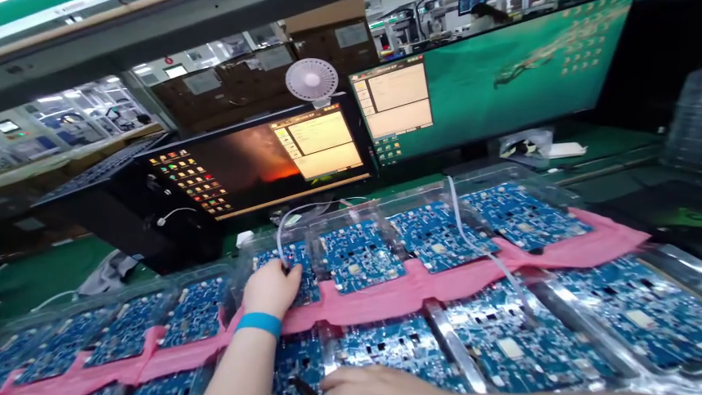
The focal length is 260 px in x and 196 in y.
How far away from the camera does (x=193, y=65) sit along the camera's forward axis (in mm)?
2518

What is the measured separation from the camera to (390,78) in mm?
459

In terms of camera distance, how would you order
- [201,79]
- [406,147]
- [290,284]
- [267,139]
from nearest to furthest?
[290,284] < [267,139] < [406,147] < [201,79]

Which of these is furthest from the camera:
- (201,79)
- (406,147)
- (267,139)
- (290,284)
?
(201,79)

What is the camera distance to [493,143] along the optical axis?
73.7 cm

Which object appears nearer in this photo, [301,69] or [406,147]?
[301,69]

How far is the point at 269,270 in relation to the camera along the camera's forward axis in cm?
39.0

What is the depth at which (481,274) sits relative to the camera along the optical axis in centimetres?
37.5

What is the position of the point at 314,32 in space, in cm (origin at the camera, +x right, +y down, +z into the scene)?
(-10.8, -67.0, 68.4)

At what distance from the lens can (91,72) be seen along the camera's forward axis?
1.864ft

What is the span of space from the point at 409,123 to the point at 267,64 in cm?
54.1

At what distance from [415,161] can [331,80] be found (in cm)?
44.3

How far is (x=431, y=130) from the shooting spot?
23.34 inches

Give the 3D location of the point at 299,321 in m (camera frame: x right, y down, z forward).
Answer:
(-0.072, 0.216, 0.393)

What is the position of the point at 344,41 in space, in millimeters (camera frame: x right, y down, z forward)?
(-16, -650, 718)

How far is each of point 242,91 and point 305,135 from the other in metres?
0.461

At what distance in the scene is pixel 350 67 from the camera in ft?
2.612

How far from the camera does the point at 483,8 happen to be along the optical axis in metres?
2.548

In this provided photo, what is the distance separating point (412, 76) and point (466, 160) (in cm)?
38.5

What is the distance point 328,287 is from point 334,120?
391 mm

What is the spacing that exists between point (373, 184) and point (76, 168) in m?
1.040

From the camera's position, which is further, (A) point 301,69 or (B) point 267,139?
(B) point 267,139
